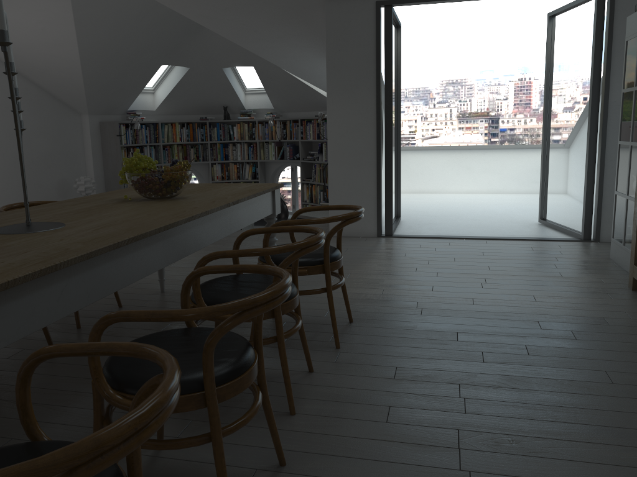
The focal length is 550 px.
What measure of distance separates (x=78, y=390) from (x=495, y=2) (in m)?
21.4

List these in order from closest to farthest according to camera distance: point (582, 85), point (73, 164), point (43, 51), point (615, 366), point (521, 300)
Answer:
point (615, 366) < point (521, 300) < point (43, 51) < point (73, 164) < point (582, 85)

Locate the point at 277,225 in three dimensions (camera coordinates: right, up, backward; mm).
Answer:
(-214, -16, -2855)

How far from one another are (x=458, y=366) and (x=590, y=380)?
59 cm

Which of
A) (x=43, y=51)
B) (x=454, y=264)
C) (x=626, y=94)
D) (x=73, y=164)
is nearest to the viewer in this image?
(x=454, y=264)

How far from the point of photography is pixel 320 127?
9602mm

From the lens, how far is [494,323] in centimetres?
326

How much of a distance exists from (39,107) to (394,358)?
288 inches

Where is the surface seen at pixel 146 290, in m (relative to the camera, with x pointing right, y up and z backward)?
(-1.29, -0.51, -4.13)

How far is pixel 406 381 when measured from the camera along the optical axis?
2557mm

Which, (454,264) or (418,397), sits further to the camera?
(454,264)

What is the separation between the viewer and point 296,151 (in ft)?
34.0

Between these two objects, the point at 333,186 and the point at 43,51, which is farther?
the point at 43,51

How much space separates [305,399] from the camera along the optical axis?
94.7 inches

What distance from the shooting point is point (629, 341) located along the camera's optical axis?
2.95 metres

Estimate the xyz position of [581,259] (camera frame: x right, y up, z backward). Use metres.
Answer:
(2.26, -0.32, -4.74)

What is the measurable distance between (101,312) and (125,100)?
6.54m

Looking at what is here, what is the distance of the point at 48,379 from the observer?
2661 millimetres

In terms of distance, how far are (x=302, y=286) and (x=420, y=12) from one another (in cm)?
1998

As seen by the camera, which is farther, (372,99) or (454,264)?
(372,99)

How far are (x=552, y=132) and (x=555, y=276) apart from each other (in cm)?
2600

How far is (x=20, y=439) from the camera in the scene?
2147mm

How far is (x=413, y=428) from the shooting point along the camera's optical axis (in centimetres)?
216
